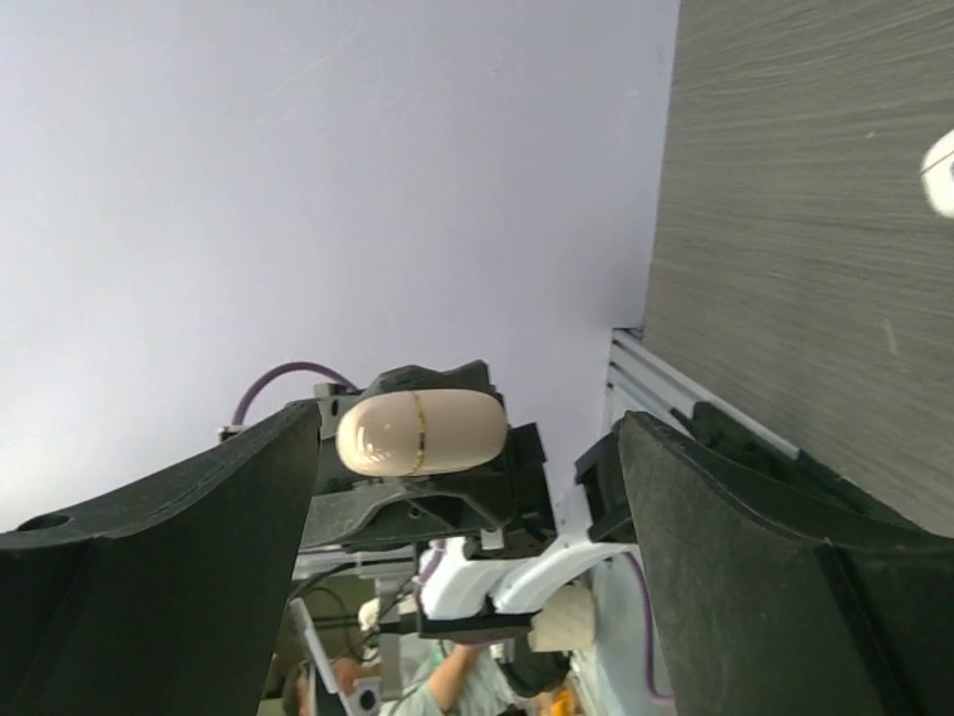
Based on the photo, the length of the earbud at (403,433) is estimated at 4.7 centimeters.
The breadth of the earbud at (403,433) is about 2.2 centimeters.
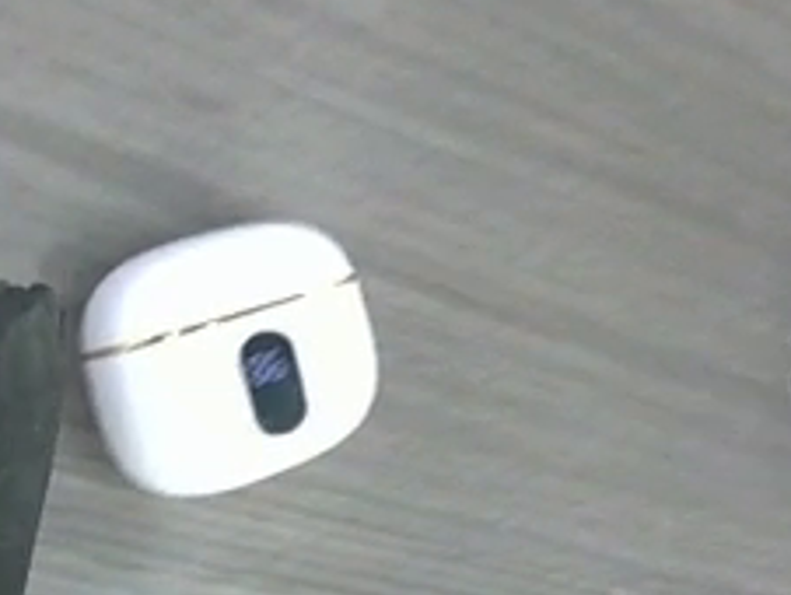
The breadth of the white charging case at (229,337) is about 5.1 centimeters.
